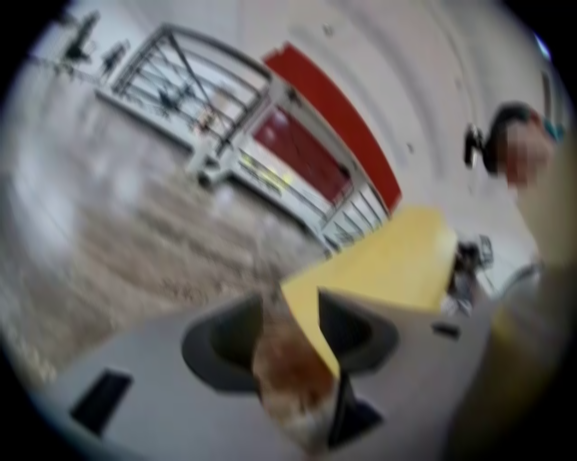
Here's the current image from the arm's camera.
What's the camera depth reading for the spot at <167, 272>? Around 6.9 inches
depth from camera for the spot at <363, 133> Around 23.3 inches
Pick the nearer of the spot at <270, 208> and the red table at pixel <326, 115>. The red table at pixel <326, 115>
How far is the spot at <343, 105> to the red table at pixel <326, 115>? Around 5.0 inches
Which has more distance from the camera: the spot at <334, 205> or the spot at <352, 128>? The spot at <334, 205>
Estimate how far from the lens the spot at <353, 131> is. Around 22.5 inches
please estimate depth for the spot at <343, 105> Around 19.8 inches
